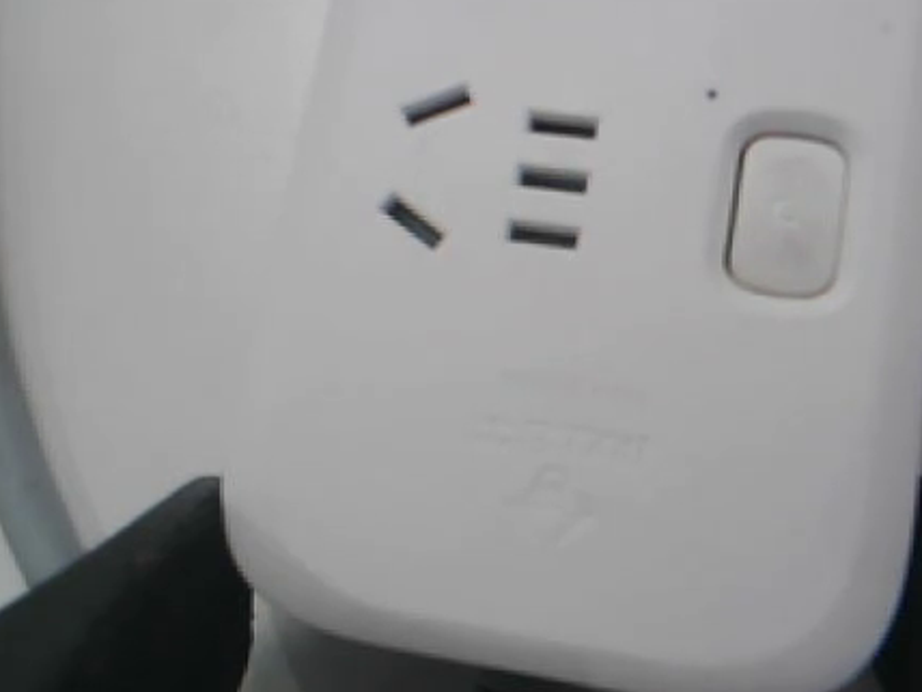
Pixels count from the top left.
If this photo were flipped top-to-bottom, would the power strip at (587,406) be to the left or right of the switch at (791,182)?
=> left
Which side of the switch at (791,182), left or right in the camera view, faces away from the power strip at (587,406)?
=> right
